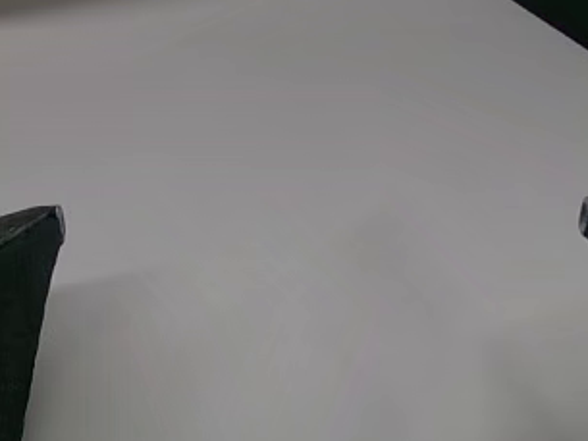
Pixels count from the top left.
Compute the depth of the spot at 37,251 in camera coordinates. No need to be exact. Reply in plain English.
Answer:
The estimated depth of the spot at 37,251 from the camera is 9 cm.
the spot at 6,239 or the spot at 203,301 nearer to camera
Reply in plain English.
Answer:
Of the spot at 6,239 and the spot at 203,301, the lower depth value goes to the spot at 6,239.
Give me the range from the camera to the spot at 307,272. No need to be exact. Reply in plain English.
Answer:
The camera is separated from the spot at 307,272 by 14 cm.
Depth to the spot at 2,370, please. No need to be exact. Reply in plain English.
Answer:
The spot at 2,370 has a depth from the camera of 8 cm.
how far away is the spot at 427,380 from the camera in this shot
No need to be exact. Reply in plain English.
Answer:
The depth at the spot at 427,380 is 12 cm.
